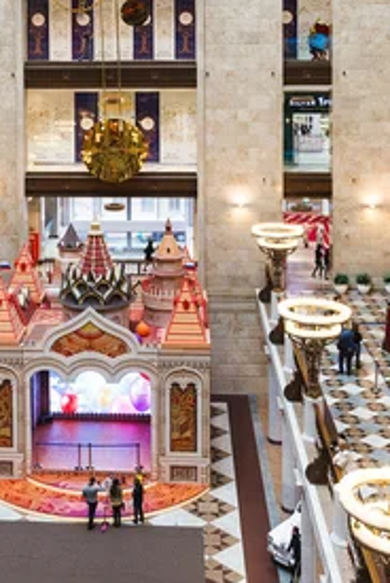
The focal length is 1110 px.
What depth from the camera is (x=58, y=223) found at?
3768 centimetres

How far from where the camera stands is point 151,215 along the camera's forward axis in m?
37.2

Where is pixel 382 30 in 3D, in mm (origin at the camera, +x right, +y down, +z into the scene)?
(4967, -6938, 30052)

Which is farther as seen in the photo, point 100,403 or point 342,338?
point 100,403

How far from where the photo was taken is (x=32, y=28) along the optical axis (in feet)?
106

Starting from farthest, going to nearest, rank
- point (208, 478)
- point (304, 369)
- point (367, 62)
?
point (367, 62) > point (208, 478) > point (304, 369)

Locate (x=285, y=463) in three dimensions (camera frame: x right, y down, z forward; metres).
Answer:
(1.92, 3.69, 24.11)

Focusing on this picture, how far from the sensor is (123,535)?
22.3 meters

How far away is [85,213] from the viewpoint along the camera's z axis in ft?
124

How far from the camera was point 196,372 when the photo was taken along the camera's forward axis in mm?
24856

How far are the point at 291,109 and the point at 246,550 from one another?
1418cm

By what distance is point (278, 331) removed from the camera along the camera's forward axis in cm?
2461

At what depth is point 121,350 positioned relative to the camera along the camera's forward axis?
82.6 ft

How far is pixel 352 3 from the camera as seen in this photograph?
1176 inches

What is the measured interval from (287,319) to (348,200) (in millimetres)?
13099

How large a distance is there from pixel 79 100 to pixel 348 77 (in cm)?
829

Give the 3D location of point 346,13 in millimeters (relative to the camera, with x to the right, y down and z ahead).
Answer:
(4005, -7377, 29924)

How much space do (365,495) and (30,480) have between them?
427 inches

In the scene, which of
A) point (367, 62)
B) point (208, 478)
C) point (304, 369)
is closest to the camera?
point (304, 369)

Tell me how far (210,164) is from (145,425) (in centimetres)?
744

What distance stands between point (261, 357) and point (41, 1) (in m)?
12.2

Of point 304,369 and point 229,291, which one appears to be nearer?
point 304,369

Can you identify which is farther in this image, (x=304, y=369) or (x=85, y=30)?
(x=85, y=30)
